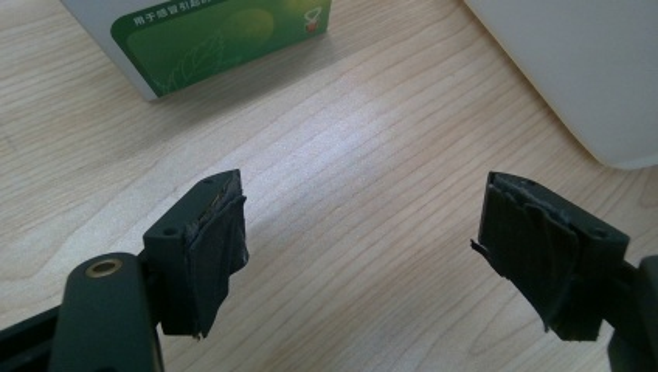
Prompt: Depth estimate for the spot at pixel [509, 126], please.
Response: 15.7 cm

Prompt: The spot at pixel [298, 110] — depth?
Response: 14.6 cm

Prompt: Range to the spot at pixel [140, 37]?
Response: 10.6 cm

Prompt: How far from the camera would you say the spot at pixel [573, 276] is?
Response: 6.8 cm

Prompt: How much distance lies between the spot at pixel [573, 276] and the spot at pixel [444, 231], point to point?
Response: 7.3 cm

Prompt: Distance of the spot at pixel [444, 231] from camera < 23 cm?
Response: Yes

